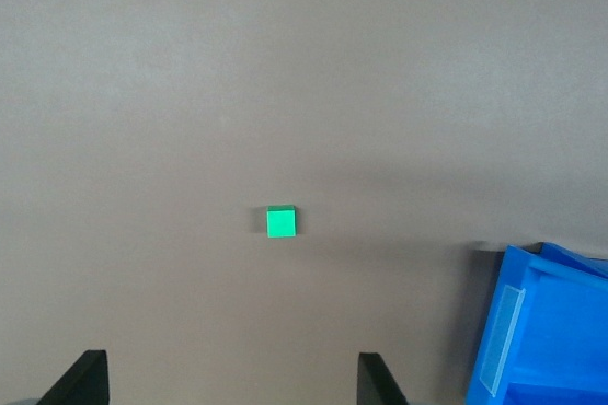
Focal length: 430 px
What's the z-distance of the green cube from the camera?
52.2 centimetres
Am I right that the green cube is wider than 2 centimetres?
yes
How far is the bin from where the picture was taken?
56.8 centimetres
